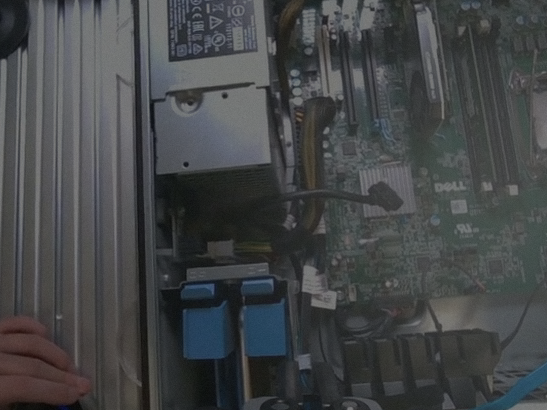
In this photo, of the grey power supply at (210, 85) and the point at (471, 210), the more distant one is the point at (471, 210).
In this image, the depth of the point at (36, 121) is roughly 42.9 cm.
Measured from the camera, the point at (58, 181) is 41.4 cm away.
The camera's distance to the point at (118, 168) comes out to 41.1 cm.
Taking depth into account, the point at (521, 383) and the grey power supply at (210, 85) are 23.6 cm apart.
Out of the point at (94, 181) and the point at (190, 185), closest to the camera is the point at (190, 185).
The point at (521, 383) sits 21.3 cm from the camera.
